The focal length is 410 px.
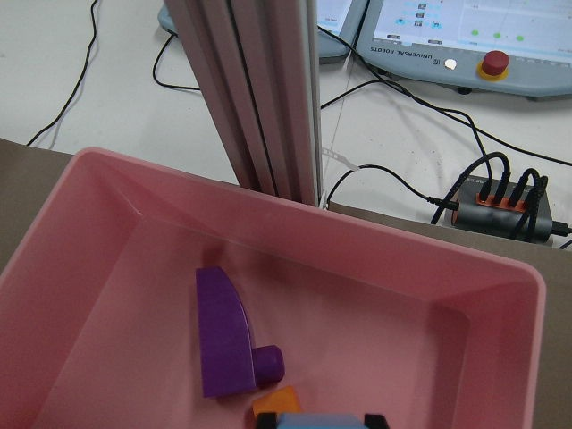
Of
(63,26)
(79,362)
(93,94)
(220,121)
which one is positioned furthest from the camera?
(63,26)

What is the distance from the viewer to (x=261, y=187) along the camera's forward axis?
31.9cm

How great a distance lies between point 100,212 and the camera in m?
0.34

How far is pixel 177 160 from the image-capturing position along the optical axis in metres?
0.55

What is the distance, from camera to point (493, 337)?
273 millimetres

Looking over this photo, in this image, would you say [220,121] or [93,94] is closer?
[220,121]

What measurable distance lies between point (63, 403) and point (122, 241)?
137 mm

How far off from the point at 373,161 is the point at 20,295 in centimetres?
39.4

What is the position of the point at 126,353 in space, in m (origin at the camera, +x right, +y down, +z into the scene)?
(-0.132, 0.115, 0.339)

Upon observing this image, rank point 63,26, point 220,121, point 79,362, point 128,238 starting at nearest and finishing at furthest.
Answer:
point 220,121 → point 79,362 → point 128,238 → point 63,26

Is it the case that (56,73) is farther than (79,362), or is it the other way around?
(56,73)

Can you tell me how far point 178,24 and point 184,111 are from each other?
0.41 meters

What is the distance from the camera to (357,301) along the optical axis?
0.34m

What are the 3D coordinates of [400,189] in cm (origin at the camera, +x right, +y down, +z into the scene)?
(13.7, -2.8, 49.7)

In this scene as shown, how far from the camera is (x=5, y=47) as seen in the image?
0.68 meters

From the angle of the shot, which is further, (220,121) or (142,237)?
(142,237)

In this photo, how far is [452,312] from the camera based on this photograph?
0.33 meters

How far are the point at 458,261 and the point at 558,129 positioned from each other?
1.207 ft

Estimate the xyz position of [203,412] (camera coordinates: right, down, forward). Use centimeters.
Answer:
(-6.4, 15.2, 31.5)

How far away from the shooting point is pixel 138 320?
13.75 inches

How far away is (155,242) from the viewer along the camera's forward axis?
0.38m

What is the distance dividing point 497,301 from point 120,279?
0.991ft

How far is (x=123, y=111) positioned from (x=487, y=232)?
0.50 metres
